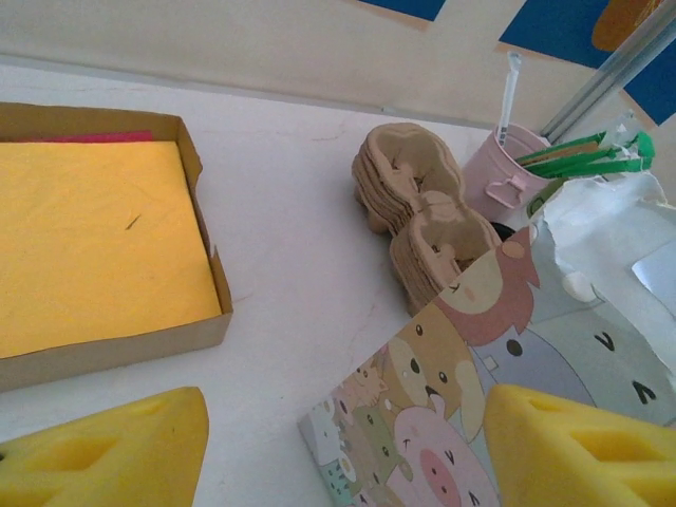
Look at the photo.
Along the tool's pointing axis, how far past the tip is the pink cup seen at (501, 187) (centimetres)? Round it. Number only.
39

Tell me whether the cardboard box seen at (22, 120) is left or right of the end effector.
left

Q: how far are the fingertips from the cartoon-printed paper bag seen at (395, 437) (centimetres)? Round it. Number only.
13

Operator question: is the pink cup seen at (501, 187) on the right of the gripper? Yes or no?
Yes

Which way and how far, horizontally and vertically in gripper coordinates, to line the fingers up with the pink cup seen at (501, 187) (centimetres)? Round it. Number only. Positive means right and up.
(18, -7)

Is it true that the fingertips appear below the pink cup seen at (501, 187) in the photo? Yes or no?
Yes

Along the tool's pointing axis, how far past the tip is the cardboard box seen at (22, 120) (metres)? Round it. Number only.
0.27

